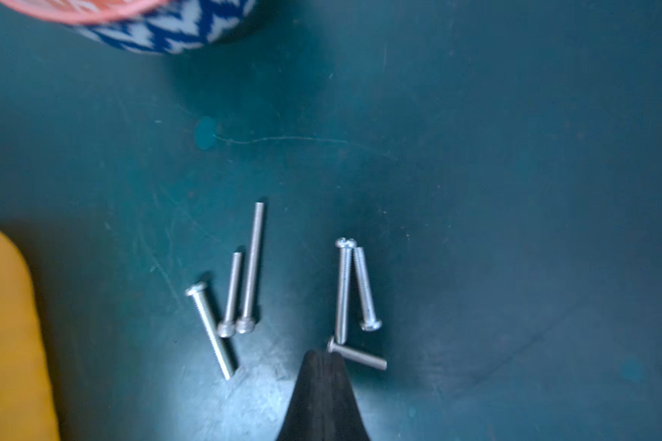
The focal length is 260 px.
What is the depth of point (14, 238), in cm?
13.4
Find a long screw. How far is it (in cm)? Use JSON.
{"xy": [227, 326], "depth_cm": 11.9}
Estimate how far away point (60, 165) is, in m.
0.13
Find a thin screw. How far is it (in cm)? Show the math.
Location: (196, 291)
Endpoints: (194, 285), (234, 372)
Size in the image = √((234 - 194)² + (372 - 285)²) = 96 px
True size ≈ 4.3 cm
Depth = focal length · true size / size in the image = 260 · 4.3 / 96 = 11.6 cm
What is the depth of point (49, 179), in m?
0.13
